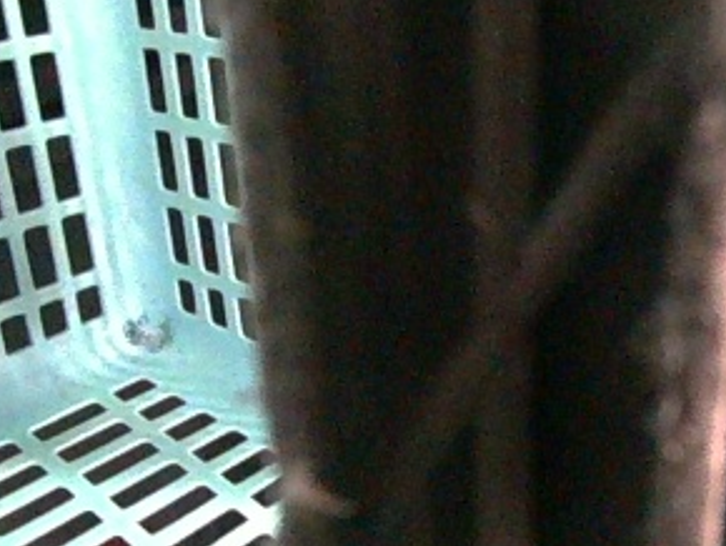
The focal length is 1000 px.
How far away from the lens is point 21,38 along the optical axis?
320 millimetres

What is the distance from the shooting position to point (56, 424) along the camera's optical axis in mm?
342

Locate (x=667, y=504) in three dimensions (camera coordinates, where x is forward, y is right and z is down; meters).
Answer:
(0.053, 0.017, 0.013)

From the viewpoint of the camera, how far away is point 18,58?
0.322 m

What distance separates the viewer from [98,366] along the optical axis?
356 millimetres

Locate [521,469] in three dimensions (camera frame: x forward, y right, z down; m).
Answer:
(0.059, 0.009, 0.012)

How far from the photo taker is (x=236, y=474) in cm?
31.9

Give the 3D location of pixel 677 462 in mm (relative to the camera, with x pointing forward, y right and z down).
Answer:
(52, 17, 10)

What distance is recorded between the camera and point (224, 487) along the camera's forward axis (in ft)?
1.033

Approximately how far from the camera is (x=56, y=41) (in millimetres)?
327

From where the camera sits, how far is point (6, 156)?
329 mm

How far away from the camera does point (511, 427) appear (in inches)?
2.29

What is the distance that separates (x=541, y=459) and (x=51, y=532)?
0.887 ft
